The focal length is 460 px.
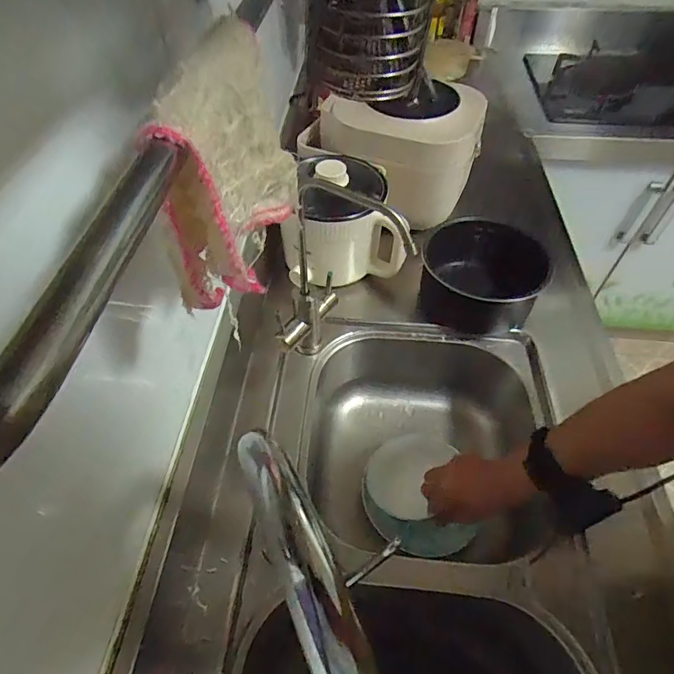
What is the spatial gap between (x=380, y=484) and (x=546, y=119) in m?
1.001

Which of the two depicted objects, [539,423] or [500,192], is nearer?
[539,423]

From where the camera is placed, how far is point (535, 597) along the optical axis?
0.494 meters

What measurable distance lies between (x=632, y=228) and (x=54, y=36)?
132.8 centimetres

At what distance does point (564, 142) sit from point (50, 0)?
1043 millimetres

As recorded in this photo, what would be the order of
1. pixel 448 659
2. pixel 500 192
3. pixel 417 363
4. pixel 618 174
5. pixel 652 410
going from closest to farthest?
1. pixel 652 410
2. pixel 448 659
3. pixel 417 363
4. pixel 618 174
5. pixel 500 192

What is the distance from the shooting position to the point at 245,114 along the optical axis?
0.767 ft

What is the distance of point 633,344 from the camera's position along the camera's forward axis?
1575 mm

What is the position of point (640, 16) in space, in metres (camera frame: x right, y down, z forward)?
(0.817, -0.865, 1.227)

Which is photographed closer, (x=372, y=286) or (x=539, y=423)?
(x=539, y=423)

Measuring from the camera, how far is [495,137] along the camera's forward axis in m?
1.149

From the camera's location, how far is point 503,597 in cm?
49.4

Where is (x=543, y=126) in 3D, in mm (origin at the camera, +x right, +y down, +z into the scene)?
(499, -510, 1101)

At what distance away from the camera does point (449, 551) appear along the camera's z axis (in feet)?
2.060

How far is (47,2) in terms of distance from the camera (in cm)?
32.6

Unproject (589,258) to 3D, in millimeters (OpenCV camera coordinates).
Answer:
(711, -222, 1302)

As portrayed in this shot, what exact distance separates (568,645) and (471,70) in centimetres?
133.9

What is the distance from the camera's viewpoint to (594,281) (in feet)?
4.440

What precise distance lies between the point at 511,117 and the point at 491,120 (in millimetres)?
49

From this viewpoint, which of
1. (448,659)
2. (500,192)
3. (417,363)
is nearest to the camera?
(448,659)

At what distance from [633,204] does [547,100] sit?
0.341 meters

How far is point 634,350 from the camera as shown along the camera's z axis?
1572mm

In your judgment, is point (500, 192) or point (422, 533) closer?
point (422, 533)
